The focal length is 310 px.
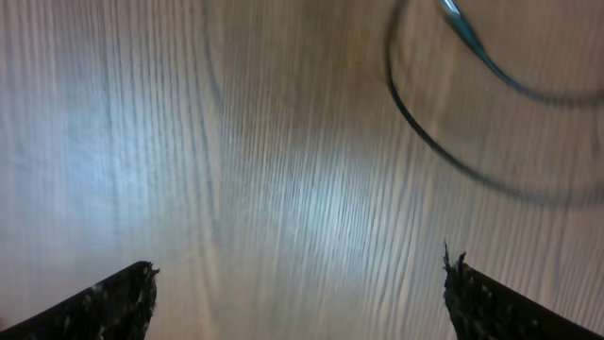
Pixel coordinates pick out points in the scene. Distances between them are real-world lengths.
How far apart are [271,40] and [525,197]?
230 millimetres

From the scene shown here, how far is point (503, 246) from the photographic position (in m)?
0.25

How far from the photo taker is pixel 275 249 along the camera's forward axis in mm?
254

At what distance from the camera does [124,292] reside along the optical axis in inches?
3.09

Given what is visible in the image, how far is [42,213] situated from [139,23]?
0.17 metres

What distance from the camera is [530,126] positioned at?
22.8 cm

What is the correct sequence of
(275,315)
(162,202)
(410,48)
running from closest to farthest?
1. (410,48)
2. (162,202)
3. (275,315)

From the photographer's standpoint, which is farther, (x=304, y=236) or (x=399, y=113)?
(x=304, y=236)

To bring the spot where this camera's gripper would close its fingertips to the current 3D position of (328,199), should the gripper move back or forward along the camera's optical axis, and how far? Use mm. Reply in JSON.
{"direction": "forward", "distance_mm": 148}

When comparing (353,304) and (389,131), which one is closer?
(389,131)

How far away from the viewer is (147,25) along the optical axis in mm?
217

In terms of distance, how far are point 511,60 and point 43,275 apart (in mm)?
413

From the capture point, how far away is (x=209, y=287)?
0.26 metres

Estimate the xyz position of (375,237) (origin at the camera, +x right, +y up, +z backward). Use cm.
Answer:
(5.9, -5.4, -24.9)

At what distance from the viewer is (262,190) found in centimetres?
24.2

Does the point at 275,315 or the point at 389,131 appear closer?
the point at 389,131

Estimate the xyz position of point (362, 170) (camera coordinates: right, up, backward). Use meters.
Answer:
(0.046, 0.000, -0.237)

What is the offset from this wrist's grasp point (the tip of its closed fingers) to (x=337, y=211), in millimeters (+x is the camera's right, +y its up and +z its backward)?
(28, 2, -150)

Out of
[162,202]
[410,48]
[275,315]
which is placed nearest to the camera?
[410,48]

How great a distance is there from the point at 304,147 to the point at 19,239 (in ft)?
0.83

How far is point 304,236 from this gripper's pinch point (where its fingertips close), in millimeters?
156

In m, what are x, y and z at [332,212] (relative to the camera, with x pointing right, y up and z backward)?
(0.024, -0.034, -0.245)

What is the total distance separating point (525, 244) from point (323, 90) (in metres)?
0.21

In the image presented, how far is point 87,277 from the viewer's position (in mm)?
262

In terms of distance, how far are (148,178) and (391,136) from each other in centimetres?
19.2

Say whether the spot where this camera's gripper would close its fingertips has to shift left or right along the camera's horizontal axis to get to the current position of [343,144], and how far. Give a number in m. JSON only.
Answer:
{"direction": "right", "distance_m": 0.032}

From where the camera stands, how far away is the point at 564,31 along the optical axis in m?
0.21
